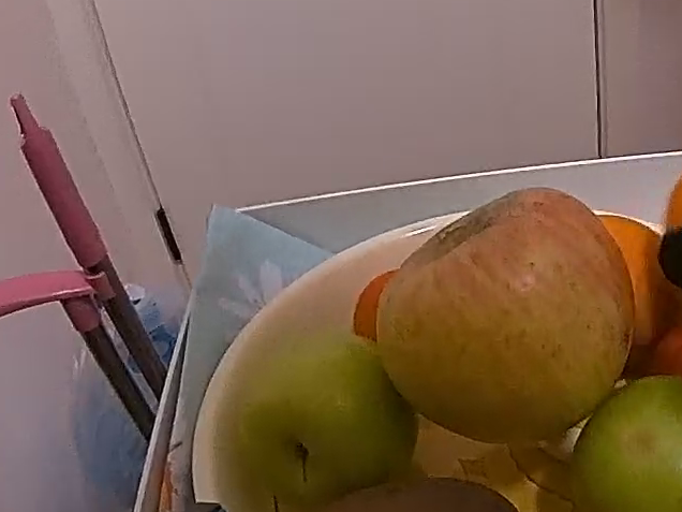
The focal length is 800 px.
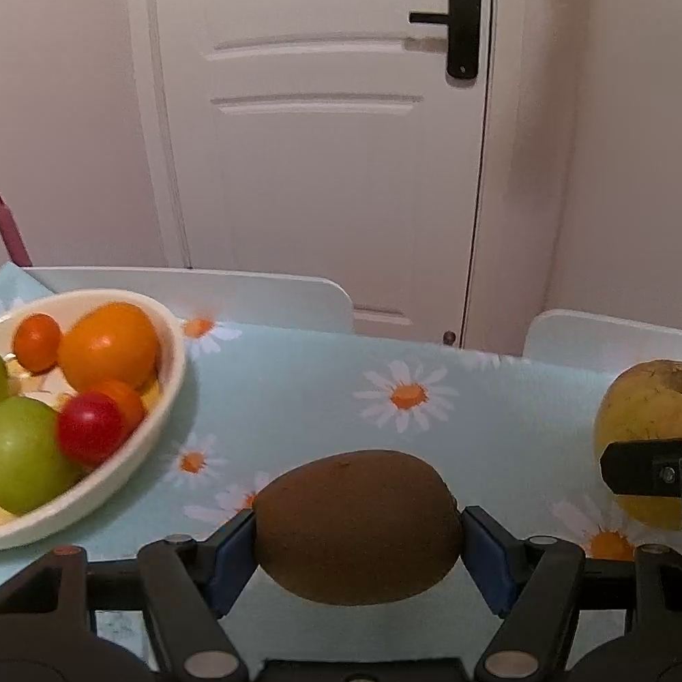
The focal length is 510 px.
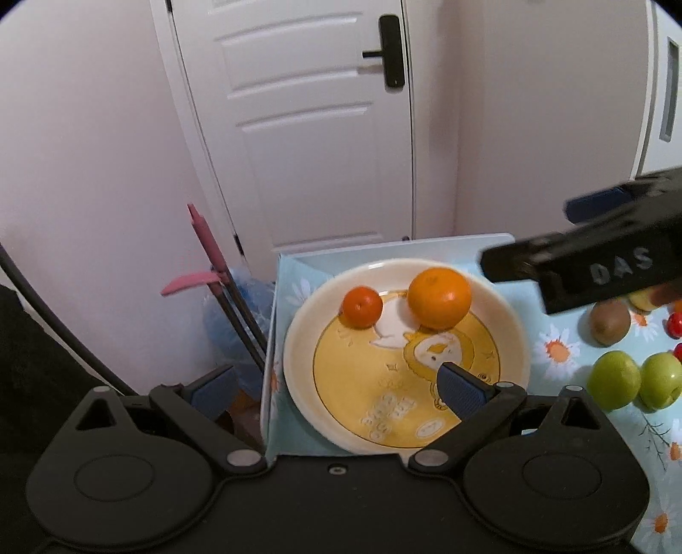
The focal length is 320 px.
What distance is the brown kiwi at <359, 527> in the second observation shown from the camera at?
0.124 metres
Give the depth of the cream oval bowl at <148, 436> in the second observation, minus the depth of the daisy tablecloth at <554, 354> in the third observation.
-0.039 metres
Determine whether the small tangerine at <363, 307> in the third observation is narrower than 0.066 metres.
Yes
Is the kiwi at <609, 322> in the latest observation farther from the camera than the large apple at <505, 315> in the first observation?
Yes
